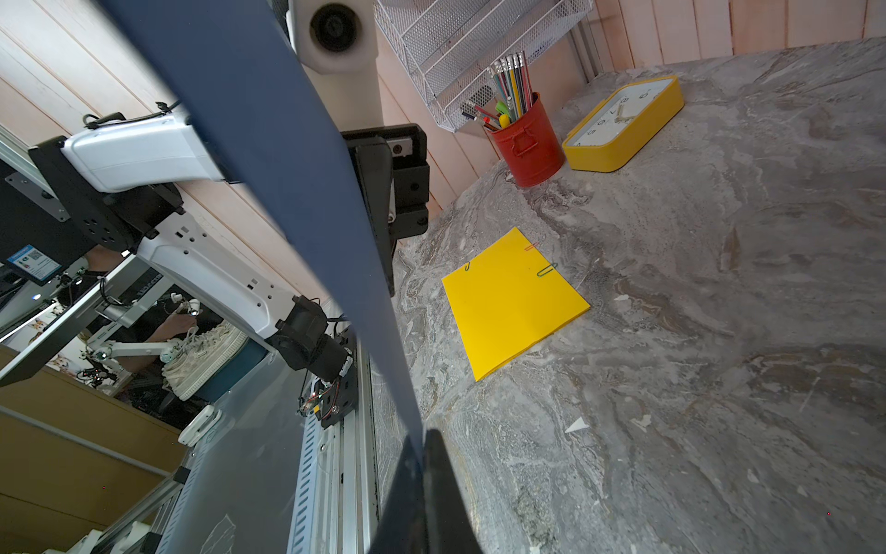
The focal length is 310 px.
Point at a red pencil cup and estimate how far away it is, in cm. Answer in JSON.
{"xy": [527, 143], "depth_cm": 51.9}
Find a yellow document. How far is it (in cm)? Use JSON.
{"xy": [515, 301], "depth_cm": 41.5}
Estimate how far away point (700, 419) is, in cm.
22.5
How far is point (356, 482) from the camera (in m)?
0.39
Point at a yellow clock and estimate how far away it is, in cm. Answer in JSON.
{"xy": [610, 135], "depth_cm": 44.1}
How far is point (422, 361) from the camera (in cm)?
45.9
